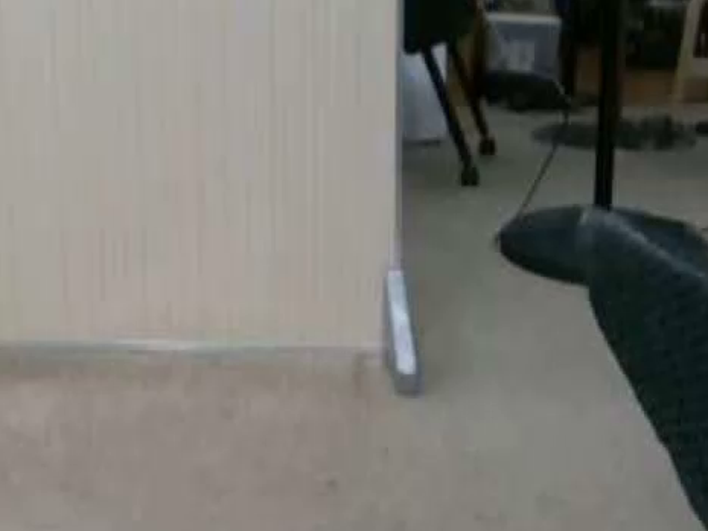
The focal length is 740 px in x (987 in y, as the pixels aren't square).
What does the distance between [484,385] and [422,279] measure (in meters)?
0.398

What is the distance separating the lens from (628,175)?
2.337 meters

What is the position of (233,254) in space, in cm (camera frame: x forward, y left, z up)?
(118.1, 19.4, 1.3)

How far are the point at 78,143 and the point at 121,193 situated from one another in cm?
9.2

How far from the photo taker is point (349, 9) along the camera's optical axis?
1.125m

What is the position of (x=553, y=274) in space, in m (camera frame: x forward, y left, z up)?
(1.573, -0.386, -0.012)

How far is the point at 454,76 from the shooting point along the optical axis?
2.662 m

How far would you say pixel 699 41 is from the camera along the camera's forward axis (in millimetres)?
3462

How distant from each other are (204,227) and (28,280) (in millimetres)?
310

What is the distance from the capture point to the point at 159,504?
2.792 feet

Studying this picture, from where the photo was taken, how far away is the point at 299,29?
1.124 metres

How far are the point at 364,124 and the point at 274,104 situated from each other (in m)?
0.140

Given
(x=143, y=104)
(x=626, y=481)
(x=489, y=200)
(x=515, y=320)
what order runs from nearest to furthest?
(x=626, y=481) < (x=143, y=104) < (x=515, y=320) < (x=489, y=200)

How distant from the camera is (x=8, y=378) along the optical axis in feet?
3.588

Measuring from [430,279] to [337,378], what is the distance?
43.3 centimetres

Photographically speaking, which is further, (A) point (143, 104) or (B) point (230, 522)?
(A) point (143, 104)

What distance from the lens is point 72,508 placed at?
832mm

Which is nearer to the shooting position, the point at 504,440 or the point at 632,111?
the point at 504,440

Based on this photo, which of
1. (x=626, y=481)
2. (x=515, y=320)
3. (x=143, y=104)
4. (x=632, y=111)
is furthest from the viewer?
(x=632, y=111)

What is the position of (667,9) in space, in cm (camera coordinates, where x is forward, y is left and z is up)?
(414.4, -158.2, 99.5)

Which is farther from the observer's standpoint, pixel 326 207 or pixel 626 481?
pixel 326 207

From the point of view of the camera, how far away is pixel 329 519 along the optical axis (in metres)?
0.852

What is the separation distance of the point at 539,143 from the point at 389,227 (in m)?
1.668
